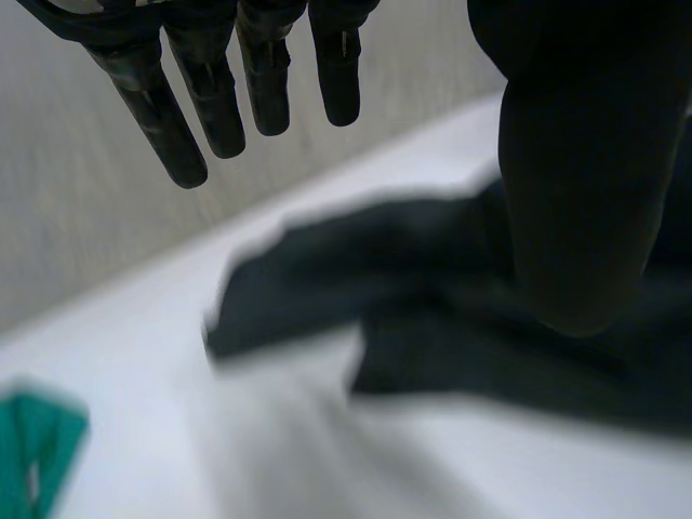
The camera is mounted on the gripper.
<question>For this image, determine the depth of the spot at pixel 176,486. Roughly is fine.</question>
<answer>about 24 cm</answer>
<question>Tell me the distance from the camera to the spot at pixel 234,239. Roughly is fine.</question>
<answer>about 64 cm</answer>
<question>What depth would a depth sensor at the camera report for the spot at pixel 407,124? Roughly is fine.</question>
<answer>about 86 cm</answer>
<question>Please report the distance between the lens and the spot at pixel 123,301. Roughly is fine.</question>
<answer>about 56 cm</answer>
<question>What's the depth to the spot at pixel 68,147? Roughly is fine.</question>
<answer>about 57 cm</answer>
<question>Range to the spot at pixel 7,264? Roughly is fine.</question>
<answer>about 56 cm</answer>
<question>i need the depth for the spot at pixel 11,276
Roughly is fine.</question>
<answer>about 56 cm</answer>
